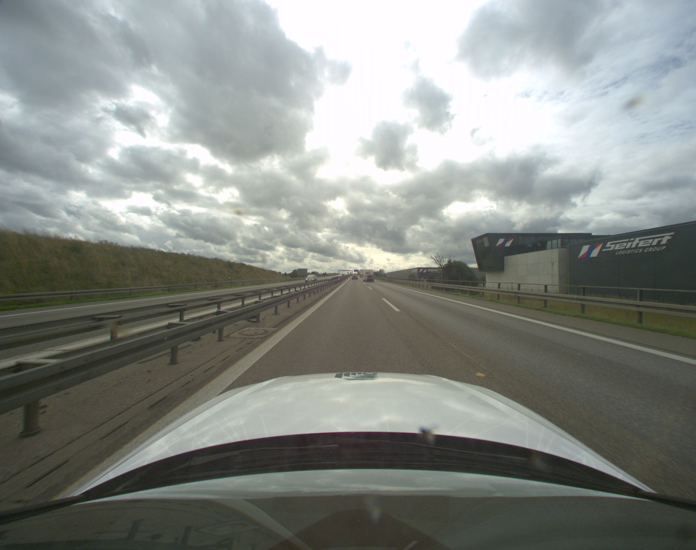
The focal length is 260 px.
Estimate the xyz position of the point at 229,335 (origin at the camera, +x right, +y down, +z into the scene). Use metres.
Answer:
(-3.19, 1.57, 6.76)

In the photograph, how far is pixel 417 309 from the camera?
11.3 meters

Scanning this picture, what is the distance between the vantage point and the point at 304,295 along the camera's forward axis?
1652 centimetres

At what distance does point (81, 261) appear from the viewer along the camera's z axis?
25.7 meters

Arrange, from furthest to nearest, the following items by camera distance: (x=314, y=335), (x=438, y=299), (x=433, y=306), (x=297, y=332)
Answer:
(x=438, y=299)
(x=433, y=306)
(x=297, y=332)
(x=314, y=335)

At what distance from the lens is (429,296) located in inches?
718

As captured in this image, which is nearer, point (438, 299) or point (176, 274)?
point (438, 299)

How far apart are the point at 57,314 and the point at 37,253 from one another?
19459 millimetres

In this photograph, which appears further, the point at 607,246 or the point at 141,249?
the point at 607,246

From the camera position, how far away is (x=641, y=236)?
55820 millimetres

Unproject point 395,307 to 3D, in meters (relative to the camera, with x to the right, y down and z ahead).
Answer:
(1.95, 1.55, 12.01)

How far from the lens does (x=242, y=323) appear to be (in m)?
8.28

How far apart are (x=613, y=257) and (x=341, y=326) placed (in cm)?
8325

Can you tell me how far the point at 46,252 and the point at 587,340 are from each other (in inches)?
1489

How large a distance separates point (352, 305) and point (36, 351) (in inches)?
392

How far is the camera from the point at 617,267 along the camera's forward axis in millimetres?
61268

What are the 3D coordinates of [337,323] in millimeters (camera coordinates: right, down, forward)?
(-475, 1558, 8243)

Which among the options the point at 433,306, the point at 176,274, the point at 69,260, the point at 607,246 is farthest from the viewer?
the point at 607,246

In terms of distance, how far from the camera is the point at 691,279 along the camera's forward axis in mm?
47449

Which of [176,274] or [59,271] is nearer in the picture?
[59,271]

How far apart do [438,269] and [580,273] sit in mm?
62150

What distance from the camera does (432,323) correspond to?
7929 mm

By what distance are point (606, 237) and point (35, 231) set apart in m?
101
